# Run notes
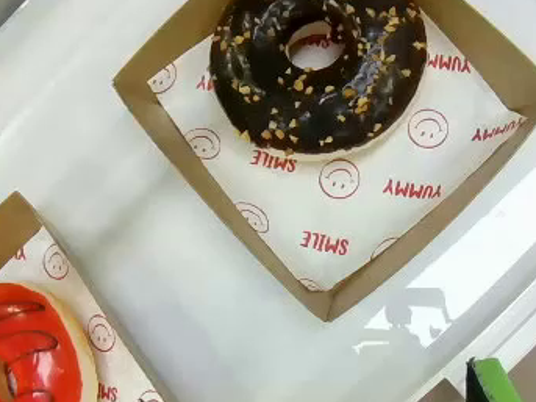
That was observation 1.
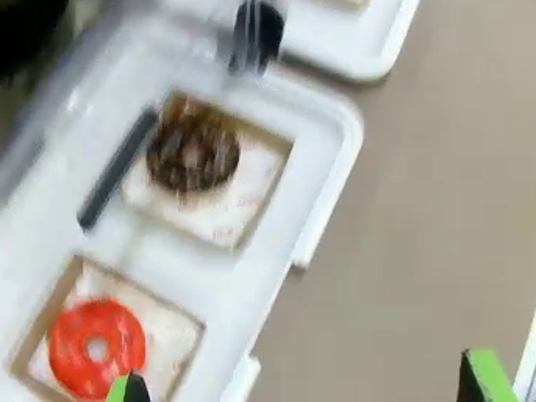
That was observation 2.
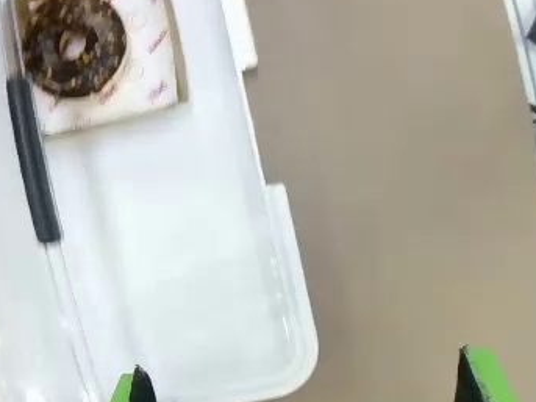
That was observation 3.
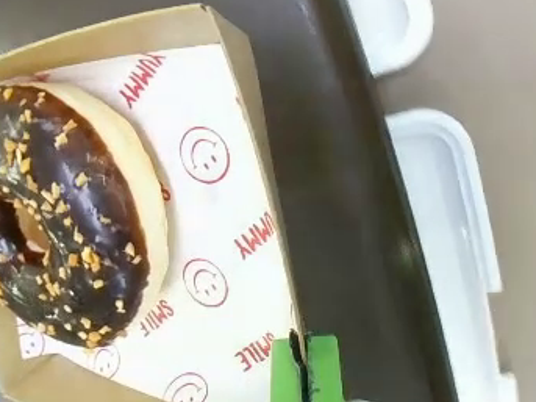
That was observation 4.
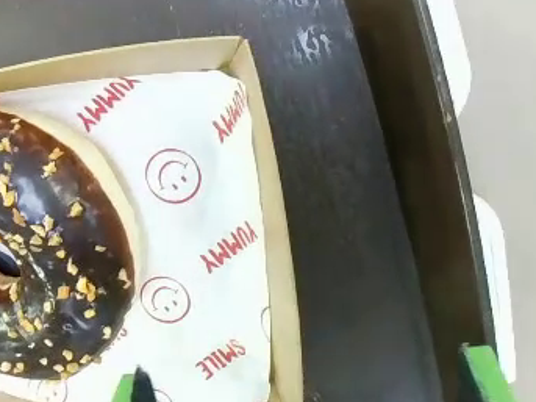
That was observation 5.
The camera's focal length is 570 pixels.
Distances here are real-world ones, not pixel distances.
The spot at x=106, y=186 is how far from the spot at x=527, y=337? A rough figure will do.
approx. 415 mm

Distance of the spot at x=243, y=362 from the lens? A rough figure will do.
approx. 173 mm

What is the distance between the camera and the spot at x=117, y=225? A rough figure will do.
approx. 155 mm

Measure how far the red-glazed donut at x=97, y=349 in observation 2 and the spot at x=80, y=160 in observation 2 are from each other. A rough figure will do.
approx. 205 mm

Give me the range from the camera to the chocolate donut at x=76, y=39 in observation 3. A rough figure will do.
approx. 446 mm

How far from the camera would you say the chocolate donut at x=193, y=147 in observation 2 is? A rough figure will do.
approx. 554 mm

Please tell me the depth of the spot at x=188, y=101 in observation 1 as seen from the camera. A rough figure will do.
approx. 258 mm

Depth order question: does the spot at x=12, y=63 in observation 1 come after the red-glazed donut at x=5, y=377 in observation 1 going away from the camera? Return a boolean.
true

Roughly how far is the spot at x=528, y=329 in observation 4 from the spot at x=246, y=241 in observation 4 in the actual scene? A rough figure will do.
approx. 470 mm

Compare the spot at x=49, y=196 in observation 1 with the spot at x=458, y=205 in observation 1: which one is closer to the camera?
the spot at x=458, y=205 in observation 1

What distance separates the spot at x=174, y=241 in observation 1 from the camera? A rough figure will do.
approx. 256 mm

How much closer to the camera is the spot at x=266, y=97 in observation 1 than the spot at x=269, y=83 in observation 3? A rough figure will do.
261 mm

